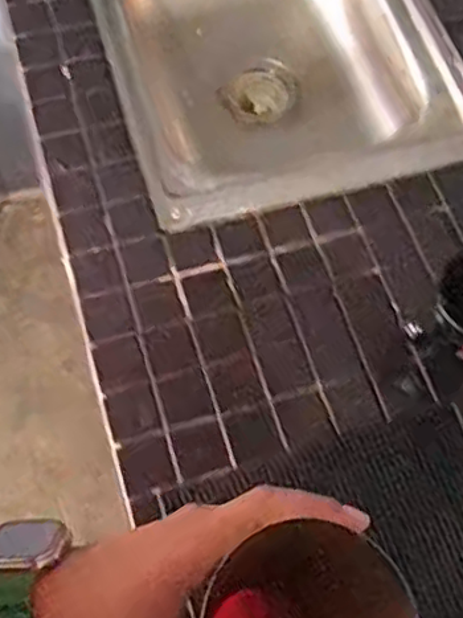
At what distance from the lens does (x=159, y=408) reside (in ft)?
2.290

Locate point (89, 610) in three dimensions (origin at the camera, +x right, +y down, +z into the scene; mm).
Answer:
(-63, 133, 325)

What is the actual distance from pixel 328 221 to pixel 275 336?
0.157 meters

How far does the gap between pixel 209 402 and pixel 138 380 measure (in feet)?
0.233

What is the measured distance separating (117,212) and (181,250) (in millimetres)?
85

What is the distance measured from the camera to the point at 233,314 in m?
0.735

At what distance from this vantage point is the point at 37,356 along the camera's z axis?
169.0 centimetres

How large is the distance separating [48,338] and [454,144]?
1113 mm

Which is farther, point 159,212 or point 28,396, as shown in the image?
point 28,396

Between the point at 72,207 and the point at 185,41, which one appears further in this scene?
the point at 185,41

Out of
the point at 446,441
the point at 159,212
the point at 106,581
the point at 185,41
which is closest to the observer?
the point at 106,581

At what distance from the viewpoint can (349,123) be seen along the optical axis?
0.934m

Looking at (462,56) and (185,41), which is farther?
(185,41)

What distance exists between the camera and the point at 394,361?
2.316ft

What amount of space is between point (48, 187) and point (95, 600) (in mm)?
568

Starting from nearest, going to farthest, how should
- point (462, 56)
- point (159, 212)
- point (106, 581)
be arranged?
point (106, 581) → point (159, 212) → point (462, 56)

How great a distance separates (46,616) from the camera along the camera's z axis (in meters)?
0.332

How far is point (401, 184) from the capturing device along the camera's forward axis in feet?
2.718

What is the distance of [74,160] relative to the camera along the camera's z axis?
0.811 meters

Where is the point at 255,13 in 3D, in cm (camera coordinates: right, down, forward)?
(3.5, -42.5, 107.6)

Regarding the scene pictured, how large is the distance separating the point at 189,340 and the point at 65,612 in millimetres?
411

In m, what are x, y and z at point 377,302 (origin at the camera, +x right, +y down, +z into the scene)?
(0.147, -0.006, 0.743)

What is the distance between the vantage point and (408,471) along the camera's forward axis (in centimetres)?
67.0
